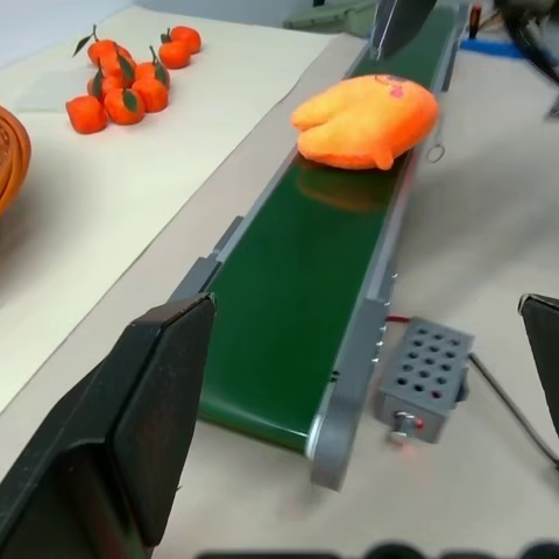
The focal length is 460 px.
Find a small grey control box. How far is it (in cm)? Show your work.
Position in the image: (424, 382)
Opposite edges: (387, 361), (464, 397)
Size in pixels = sqrt((464 - 387)**2 + (397 - 361)**2) = 85 px
Actual size ~ 4.5 cm
Depth = focal length * actual size / size in pixels = 460 * 4.5 / 85 = 24.4 cm
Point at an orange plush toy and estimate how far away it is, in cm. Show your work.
Position in the image: (366, 120)
Opposite edges: (291, 122), (434, 122)
Size in pixels = 434 - 291 = 143 px
Actual size ~ 9.7 cm
Depth = focal length * actual size / size in pixels = 460 * 9.7 / 143 = 31.2 cm
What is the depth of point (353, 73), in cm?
41.0
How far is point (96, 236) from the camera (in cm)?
35.0
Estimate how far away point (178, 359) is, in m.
0.079
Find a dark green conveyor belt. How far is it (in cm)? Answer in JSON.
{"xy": [292, 316], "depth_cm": 22.2}
